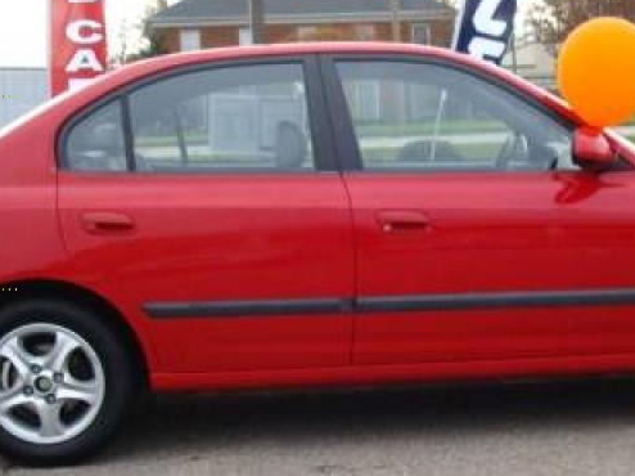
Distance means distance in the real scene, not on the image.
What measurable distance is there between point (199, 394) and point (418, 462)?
173 cm

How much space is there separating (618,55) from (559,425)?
1.61 meters

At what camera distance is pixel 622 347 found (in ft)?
17.4

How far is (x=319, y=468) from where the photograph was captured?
16.6 feet

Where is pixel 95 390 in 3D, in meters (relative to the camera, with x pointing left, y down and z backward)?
(0.85, 0.59, -5.22)

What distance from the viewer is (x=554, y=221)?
5.21m

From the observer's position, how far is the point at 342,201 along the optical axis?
519cm

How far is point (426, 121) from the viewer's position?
5.36m

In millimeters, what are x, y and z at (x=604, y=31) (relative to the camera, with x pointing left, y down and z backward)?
(-1278, -917, -5997)

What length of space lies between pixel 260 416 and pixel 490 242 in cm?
145

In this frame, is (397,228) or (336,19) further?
(336,19)

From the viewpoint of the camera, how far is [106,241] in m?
5.15

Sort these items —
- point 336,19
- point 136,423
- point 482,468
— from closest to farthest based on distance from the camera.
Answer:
point 482,468, point 136,423, point 336,19

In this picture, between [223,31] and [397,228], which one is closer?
[397,228]

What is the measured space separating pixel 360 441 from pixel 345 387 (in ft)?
1.35

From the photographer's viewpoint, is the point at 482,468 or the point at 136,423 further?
the point at 136,423

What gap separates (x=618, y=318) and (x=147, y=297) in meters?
1.84

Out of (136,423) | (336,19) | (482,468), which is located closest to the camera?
(482,468)

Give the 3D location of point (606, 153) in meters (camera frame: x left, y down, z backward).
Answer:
(-1.12, -0.33, -5.20)

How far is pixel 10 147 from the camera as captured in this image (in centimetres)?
530

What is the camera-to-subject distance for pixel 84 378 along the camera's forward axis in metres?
5.24

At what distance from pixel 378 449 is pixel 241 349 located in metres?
0.68

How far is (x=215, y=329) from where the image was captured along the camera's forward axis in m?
5.20
